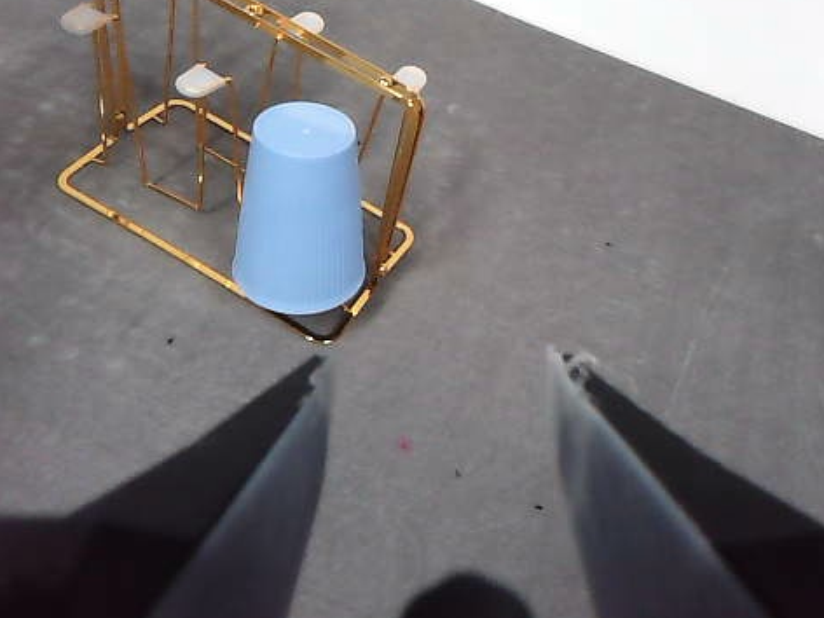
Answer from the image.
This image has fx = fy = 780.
Estimate the left/right move needed to align the gripper with the blue cup at pixel <299, 238>.
A) right: 88 mm B) left: 88 mm
Answer: B
Find the depth of the blue cup at pixel <299, 238>.
A) 444 mm B) 257 mm C) 767 mm D) 1326 mm
Answer: A
